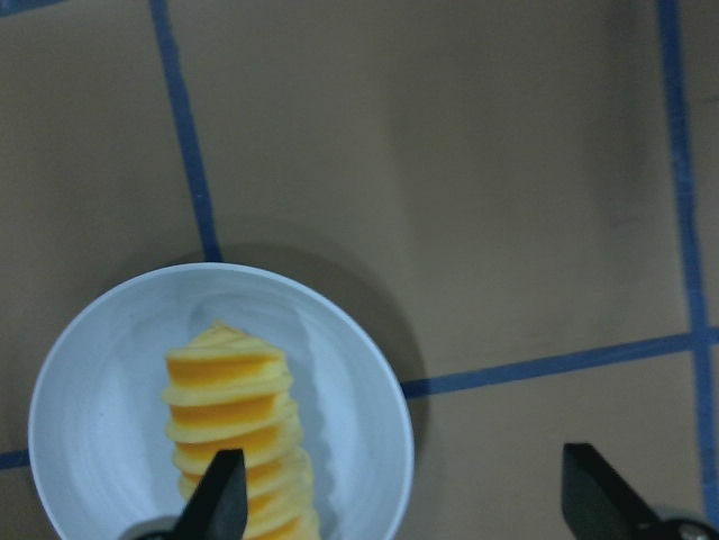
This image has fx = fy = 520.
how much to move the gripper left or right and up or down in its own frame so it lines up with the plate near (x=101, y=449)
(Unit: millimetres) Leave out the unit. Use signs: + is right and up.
[-158, -58]
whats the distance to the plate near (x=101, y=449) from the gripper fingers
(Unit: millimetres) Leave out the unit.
211
